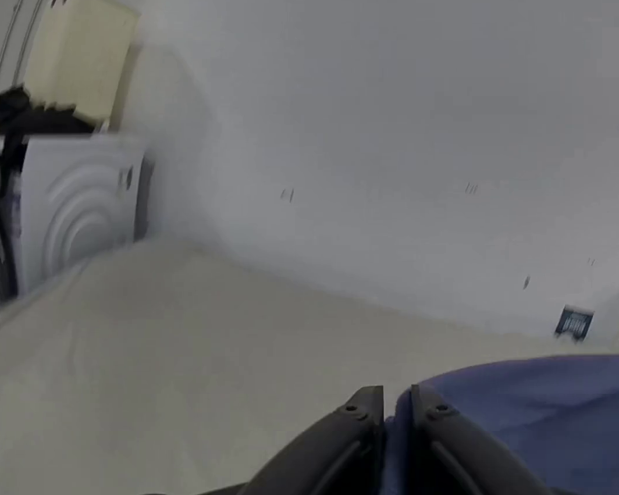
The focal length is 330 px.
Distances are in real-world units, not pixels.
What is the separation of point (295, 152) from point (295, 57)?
0.838 ft

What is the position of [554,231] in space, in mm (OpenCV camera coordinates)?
(635, -44, 700)

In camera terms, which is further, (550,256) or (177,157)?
(177,157)

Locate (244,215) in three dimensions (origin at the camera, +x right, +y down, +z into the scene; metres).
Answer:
(-0.175, -0.084, 0.881)

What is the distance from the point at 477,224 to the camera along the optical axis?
29.42 inches

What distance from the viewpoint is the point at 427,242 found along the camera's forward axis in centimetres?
78.5

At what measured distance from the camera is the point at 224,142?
859 mm

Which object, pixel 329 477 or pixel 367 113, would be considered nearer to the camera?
pixel 329 477

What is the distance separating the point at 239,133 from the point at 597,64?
1.02m

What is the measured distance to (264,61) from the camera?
795 mm

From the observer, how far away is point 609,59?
558mm

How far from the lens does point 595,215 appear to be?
66.0 cm

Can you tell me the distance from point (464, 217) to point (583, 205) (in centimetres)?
35.4

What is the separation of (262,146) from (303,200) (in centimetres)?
17.9

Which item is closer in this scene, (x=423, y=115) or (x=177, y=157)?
(x=423, y=115)

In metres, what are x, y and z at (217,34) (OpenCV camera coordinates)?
(-0.298, -0.591, 0.811)

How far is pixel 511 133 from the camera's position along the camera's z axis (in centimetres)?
68.2

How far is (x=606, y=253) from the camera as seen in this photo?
670mm

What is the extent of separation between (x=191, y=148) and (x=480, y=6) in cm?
87.3

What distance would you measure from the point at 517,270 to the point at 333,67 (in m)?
0.72

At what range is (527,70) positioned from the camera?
0.64 meters
